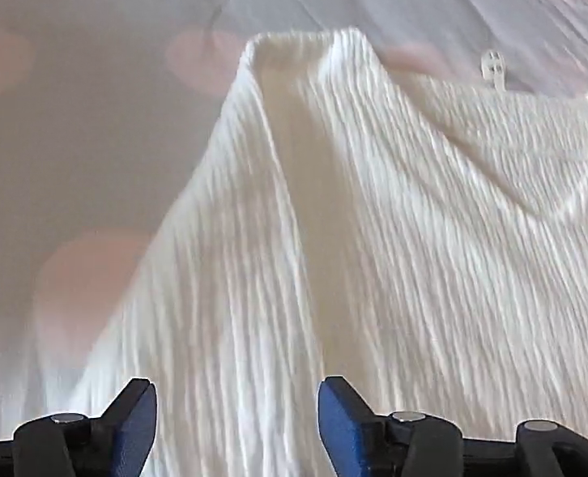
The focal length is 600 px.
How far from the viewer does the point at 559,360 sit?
27.2 cm

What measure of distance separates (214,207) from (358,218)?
0.076 meters

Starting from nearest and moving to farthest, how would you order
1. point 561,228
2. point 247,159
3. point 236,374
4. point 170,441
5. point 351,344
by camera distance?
point 170,441, point 236,374, point 351,344, point 247,159, point 561,228

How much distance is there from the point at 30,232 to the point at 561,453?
0.786 feet

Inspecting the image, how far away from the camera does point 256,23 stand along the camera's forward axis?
0.393 m

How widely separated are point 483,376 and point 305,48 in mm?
217

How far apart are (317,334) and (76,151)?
154 millimetres

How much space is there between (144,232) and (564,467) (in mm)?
221

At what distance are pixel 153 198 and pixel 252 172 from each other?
0.050m

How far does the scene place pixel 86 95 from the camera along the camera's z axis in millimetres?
317

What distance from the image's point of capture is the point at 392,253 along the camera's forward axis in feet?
0.946

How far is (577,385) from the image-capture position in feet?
0.872

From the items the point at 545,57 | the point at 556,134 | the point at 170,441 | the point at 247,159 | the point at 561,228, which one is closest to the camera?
the point at 170,441

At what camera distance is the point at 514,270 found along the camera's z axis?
0.299 m

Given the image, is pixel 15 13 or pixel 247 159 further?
pixel 15 13

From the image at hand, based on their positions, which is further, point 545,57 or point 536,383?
point 545,57

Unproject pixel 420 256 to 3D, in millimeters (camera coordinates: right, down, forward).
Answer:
(62, 9, 292)

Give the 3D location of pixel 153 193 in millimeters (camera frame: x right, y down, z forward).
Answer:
(-68, -22, 286)

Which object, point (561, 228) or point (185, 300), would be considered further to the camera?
point (561, 228)

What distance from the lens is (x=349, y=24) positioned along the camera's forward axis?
41.4cm

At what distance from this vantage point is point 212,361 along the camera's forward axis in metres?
0.221

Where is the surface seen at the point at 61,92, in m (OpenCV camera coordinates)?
(-0.129, -0.083, 0.315)

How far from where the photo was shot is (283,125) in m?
0.320
